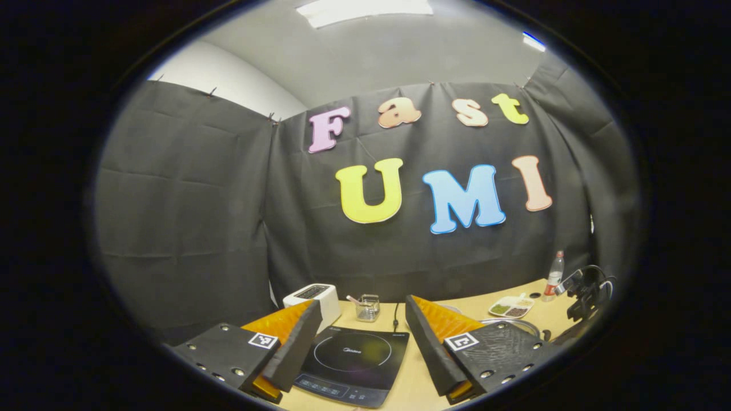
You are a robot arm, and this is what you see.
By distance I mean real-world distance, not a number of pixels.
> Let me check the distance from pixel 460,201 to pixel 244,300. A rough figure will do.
~126 centimetres.
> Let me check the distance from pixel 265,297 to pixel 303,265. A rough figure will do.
~35 centimetres.
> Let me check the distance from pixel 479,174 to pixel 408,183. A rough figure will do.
~36 centimetres.
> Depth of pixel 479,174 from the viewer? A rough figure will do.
~74 centimetres.
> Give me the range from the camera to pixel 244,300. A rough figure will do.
~72 centimetres.
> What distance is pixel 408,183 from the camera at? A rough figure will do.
~85 centimetres.
